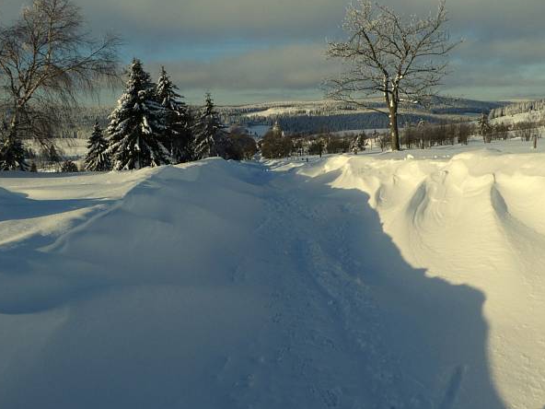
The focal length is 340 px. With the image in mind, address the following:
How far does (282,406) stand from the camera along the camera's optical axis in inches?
117

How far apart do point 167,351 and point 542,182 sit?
5.46 metres

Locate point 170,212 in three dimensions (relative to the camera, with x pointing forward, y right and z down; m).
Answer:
(6.07, -1.77, 0.12)

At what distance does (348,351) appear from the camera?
3650 mm

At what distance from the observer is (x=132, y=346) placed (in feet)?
10.4

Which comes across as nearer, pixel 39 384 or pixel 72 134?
pixel 39 384

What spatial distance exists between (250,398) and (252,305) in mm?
1404

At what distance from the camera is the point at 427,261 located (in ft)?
16.6

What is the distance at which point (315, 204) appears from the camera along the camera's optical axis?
9540 mm

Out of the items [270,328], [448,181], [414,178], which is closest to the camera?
[270,328]

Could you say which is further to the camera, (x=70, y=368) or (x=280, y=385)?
(x=280, y=385)

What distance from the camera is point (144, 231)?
497 centimetres

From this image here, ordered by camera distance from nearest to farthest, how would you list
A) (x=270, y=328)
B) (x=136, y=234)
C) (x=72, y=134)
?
1. (x=270, y=328)
2. (x=136, y=234)
3. (x=72, y=134)

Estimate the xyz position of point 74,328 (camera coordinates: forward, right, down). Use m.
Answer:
(2.94, -1.62, 1.00)

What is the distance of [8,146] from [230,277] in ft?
46.5

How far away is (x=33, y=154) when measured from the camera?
14.7m

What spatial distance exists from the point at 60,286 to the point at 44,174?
11.2 meters

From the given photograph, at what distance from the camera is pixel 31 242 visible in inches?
147

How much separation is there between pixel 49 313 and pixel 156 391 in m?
1.05

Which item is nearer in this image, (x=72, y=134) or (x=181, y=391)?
(x=181, y=391)

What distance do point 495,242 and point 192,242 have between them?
4.35 meters

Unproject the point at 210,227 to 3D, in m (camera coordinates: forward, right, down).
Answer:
(6.45, -1.15, 0.40)

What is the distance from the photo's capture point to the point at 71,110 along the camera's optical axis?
14.6m
